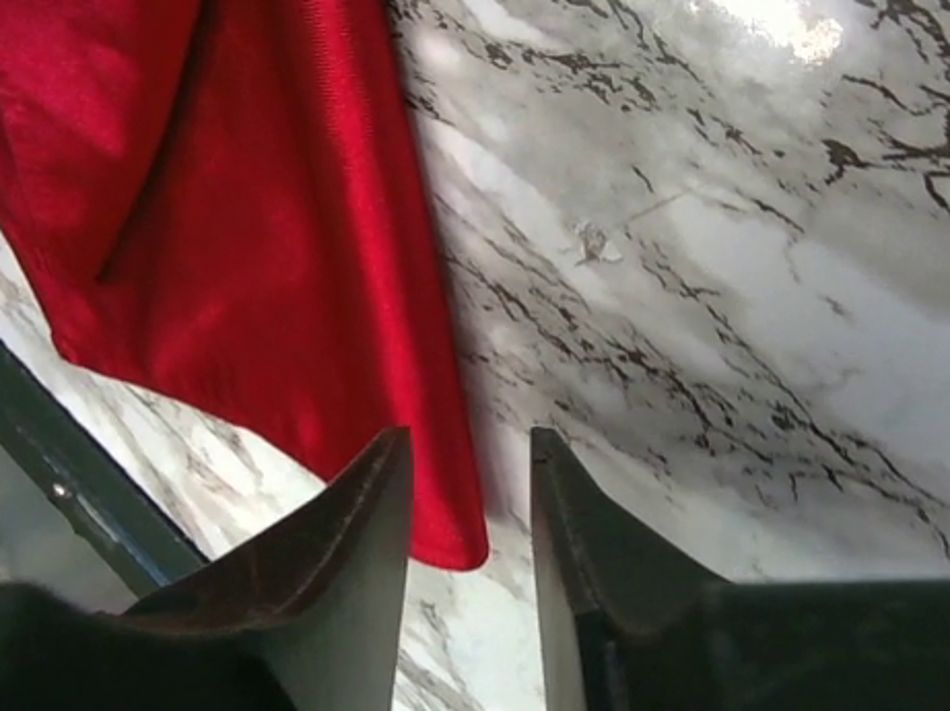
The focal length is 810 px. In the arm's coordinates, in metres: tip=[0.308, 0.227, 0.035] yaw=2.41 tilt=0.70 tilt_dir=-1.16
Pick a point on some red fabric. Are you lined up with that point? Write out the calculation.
Red fabric: pixel (141, 25)
Going straight down, the gripper lands at: (532, 393)
Gap right in the picture ≈ -0.087 m
Gap up in the picture ≈ 0.062 m
Picture right, in the arm's axes = (cos(yaw), sin(yaw)) = (cos(2.41), sin(2.41)) = (-0.744, 0.668)
Picture up, in the arm's axes = (-sin(yaw), cos(yaw)) = (-0.668, -0.744)
Move = gap right × picture right + gap up × picture up = -0.087 × (-0.744, 0.668) + 0.062 × (-0.668, -0.744) = (0.023, -0.104) m
New position = tip + move = (0.308, 0.227) + (0.023, -0.104) = (0.331, 0.123) m
Length of the move = √(0.023² + (-0.104)²) = 0.107 m
Lined up (within 0.02 m)? 0.107 ≥ 0.02, so no
